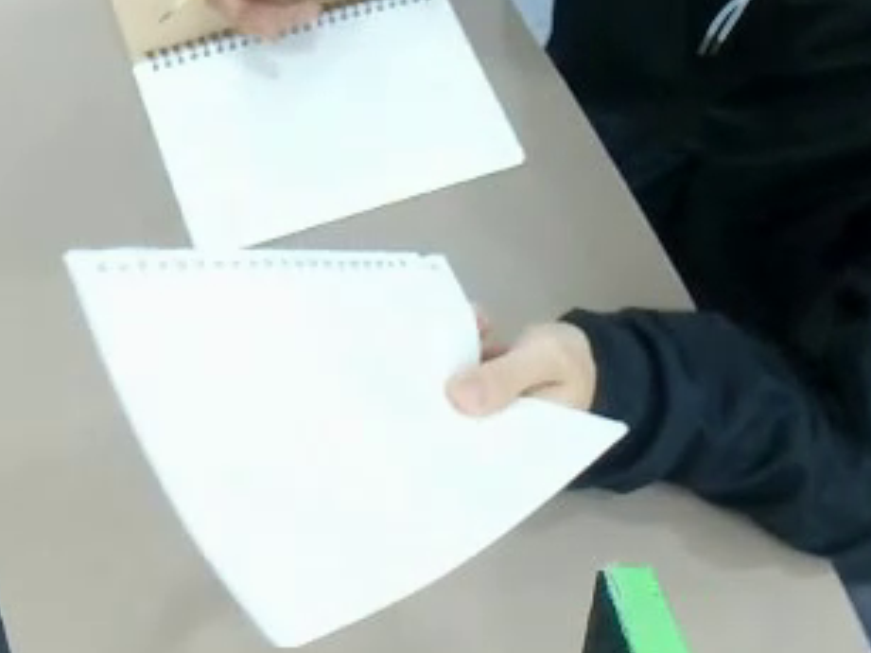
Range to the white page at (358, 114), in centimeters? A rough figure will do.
62 cm.
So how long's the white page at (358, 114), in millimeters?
205 mm.
